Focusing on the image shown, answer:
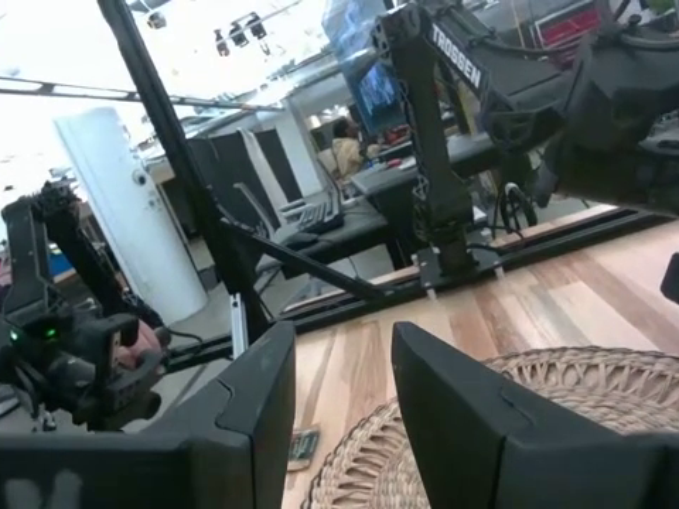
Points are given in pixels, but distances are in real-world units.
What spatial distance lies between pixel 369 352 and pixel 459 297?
0.168 meters

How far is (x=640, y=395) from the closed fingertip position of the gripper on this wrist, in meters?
0.384

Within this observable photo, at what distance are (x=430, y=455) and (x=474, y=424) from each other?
0.066 ft

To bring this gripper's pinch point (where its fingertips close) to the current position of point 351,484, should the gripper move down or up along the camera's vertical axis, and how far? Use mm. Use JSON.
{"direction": "down", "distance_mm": 182}

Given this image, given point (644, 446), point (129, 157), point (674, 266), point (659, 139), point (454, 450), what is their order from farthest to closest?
point (129, 157) > point (674, 266) > point (659, 139) > point (454, 450) > point (644, 446)

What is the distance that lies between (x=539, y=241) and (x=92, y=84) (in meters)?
3.893

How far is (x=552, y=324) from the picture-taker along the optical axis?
54.6 cm

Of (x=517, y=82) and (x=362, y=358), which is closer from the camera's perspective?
(x=517, y=82)

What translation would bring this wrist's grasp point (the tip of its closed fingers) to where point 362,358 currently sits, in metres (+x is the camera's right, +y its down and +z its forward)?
(0.029, 0.123, 0.523)

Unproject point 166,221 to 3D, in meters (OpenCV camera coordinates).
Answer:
(-1.420, -0.273, 3.662)

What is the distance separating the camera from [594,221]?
748 mm

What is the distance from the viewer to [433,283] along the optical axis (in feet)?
2.425

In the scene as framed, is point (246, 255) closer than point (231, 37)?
Yes

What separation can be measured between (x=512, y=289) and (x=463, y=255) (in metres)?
0.103

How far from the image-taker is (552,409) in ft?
0.222

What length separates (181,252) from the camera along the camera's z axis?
371.3cm

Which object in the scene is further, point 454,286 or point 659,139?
point 454,286

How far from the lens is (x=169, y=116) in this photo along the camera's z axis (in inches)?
27.80

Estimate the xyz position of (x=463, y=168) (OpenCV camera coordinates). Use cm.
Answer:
(28.8, -20.2, 111.3)

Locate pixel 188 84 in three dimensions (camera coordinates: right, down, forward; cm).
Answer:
(-152.0, -171.7, 451.7)

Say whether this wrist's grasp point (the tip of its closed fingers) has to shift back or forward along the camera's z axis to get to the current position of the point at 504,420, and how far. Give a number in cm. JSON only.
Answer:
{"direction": "back", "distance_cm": 4.6}

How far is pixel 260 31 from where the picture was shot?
4.554 m

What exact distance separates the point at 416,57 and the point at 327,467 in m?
0.499

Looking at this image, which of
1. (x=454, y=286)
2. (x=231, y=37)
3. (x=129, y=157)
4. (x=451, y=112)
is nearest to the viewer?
(x=454, y=286)

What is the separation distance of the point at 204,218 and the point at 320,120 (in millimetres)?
4413

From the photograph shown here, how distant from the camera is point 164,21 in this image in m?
4.290

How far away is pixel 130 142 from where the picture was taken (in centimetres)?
355.1
